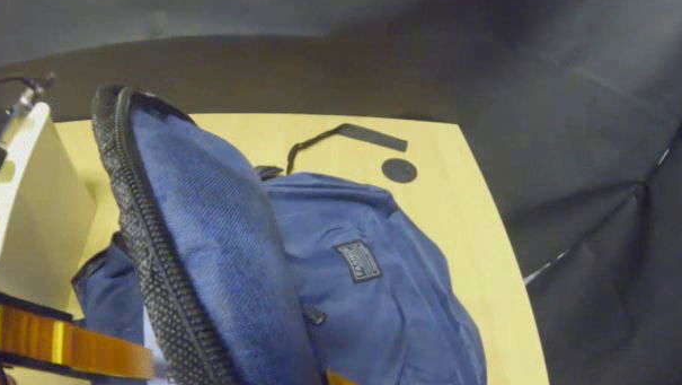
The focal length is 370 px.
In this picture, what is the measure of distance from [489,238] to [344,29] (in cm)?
41.4

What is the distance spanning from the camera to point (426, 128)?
2.262 feet

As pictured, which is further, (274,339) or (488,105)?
(488,105)

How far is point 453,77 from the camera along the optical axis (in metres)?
0.601

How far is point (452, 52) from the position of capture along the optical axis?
560mm

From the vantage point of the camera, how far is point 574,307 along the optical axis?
0.718 metres

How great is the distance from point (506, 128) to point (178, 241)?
70.5 centimetres

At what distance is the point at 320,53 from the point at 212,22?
0.600ft

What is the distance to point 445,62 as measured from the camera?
577mm

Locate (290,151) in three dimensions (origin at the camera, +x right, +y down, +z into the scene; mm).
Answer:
(-81, -77, 601)

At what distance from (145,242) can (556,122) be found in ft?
2.423

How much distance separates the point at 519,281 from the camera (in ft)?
1.477

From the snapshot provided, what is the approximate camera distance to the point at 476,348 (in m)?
0.326

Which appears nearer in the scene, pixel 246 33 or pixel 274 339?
pixel 274 339

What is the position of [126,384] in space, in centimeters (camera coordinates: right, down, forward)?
(-20.3, 20.0, 26.5)

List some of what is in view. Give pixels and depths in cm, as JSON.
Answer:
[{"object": "cream bookshelf", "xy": [36, 202], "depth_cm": 32.2}, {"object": "blue schoolbag", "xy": [380, 315], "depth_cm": 35.2}]

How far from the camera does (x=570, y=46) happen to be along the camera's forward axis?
0.505 meters

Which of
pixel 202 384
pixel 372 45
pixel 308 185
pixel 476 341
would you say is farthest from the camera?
pixel 372 45
